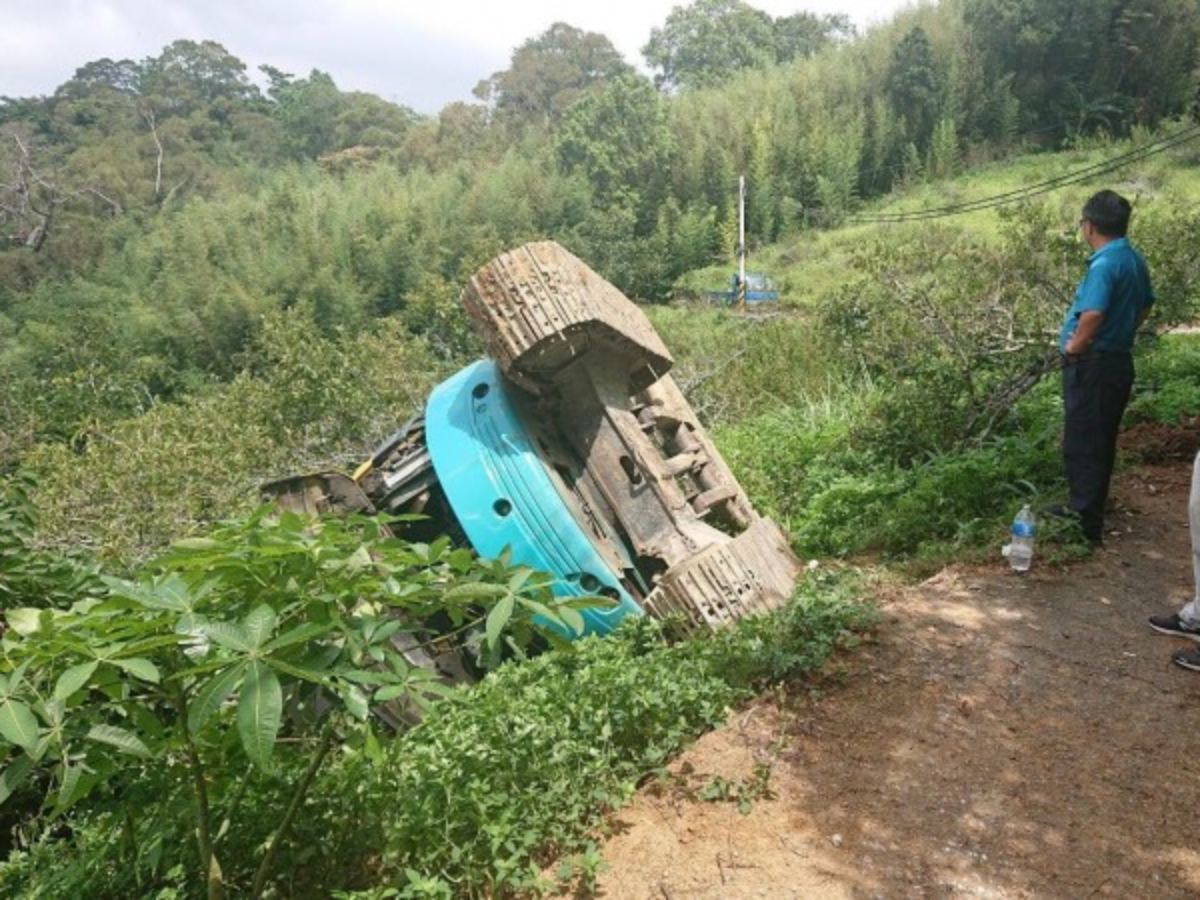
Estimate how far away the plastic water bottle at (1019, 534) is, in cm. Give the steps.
Edges: (1023, 504), (1017, 572)
Actual span ≈ 35.2 cm
Apparent span = √((1023 - 1017)² + (572 - 504)²) = 68 px
Focal length ≈ 900 px
Depth = focal length × actual span / apparent span = 900 × 35.2 / 68 = 465.9 cm
